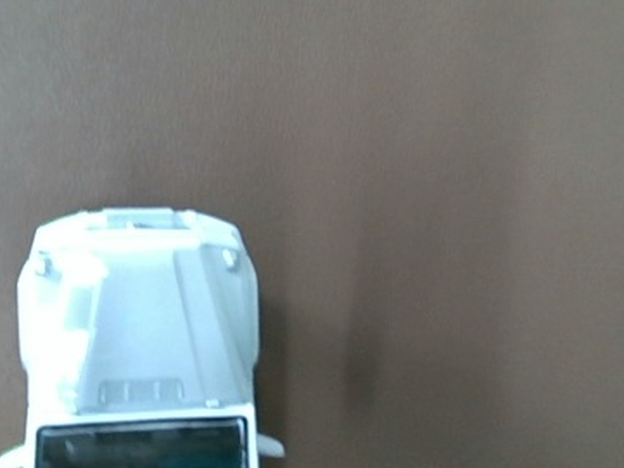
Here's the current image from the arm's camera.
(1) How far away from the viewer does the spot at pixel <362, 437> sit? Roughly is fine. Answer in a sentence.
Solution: I'd estimate 174 mm.
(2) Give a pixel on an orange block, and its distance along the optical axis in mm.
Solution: I can't see the orange block here.
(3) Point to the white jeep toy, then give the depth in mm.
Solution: <140, 332>, 131 mm
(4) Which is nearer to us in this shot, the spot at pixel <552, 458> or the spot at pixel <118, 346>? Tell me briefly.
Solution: the spot at pixel <118, 346>
